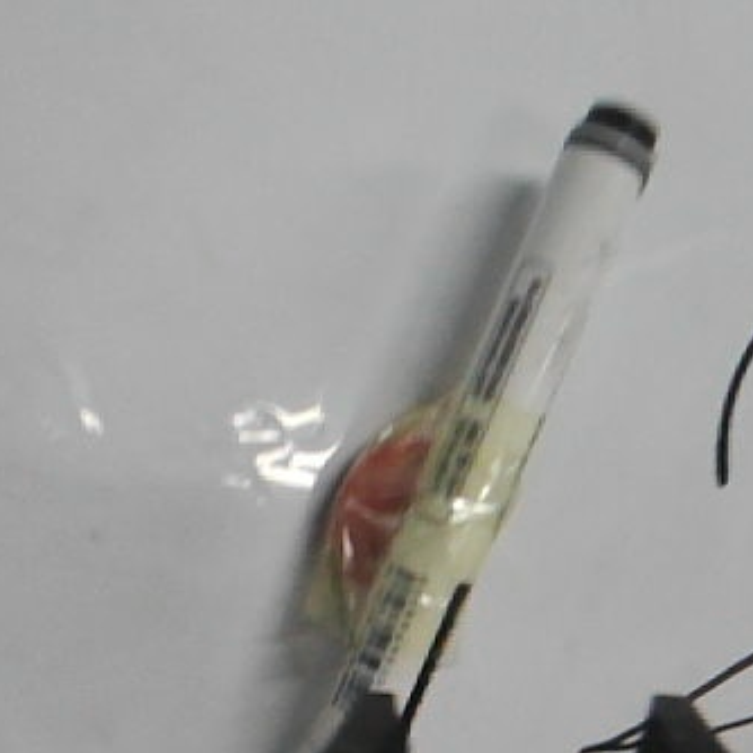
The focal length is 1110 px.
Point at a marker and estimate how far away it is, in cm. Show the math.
Position in the image: (499, 402)
Endpoints: (450, 398), (537, 435)
Apparent size = √((537 - 450)² + (435 - 398)²) = 95 px
Actual size ≈ 1.6 cm
Depth = focal length · actual size / apparent size = 1110 · 1.6 / 95 = 18.7 cm
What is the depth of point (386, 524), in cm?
18.7
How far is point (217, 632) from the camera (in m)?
0.18
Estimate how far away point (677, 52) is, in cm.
20.8
